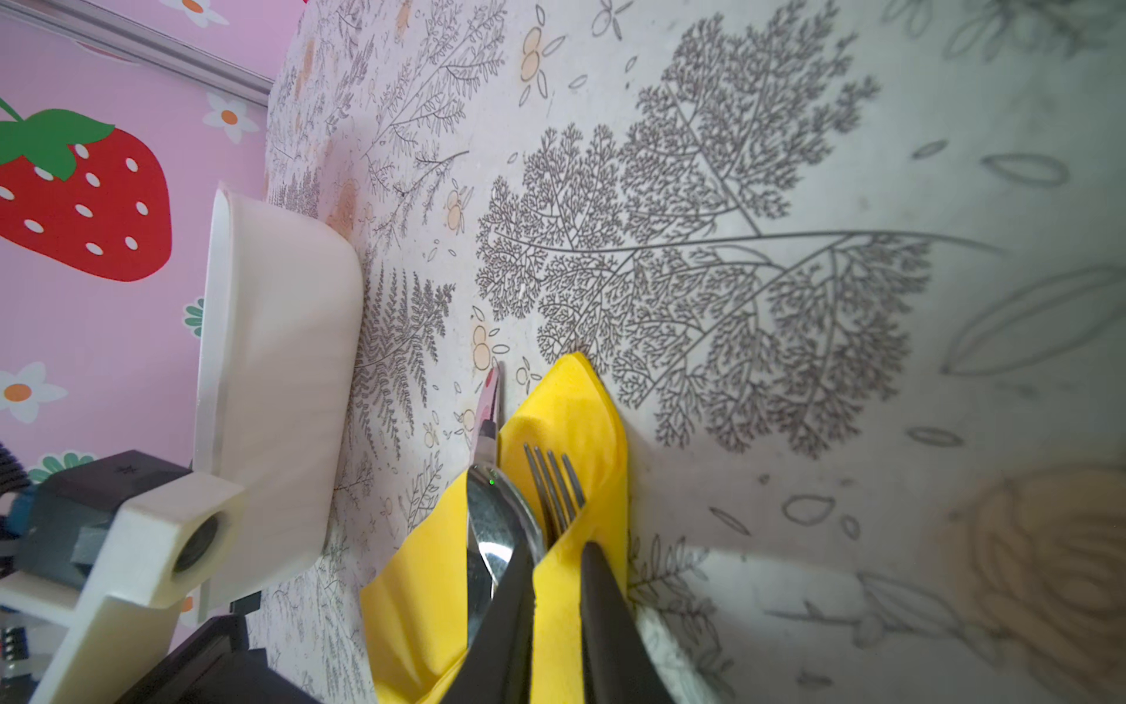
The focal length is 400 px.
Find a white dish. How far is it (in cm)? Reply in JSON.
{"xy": [273, 390], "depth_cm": 20.9}
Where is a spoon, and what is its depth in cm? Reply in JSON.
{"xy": [500, 525], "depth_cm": 11.4}
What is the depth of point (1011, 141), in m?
0.056
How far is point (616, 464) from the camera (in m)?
0.098
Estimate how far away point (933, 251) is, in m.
0.062
